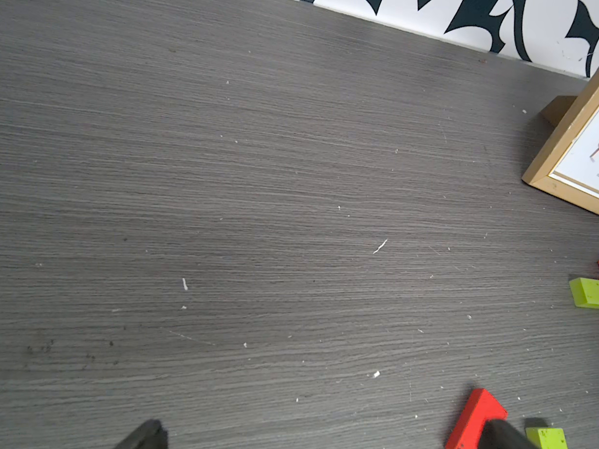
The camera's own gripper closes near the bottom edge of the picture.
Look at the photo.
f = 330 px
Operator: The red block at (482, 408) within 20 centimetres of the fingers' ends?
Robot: No.
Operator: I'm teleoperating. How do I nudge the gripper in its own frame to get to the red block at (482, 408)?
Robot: 14.3 centimetres right; 15.1 centimetres down; 13.5 centimetres forward.
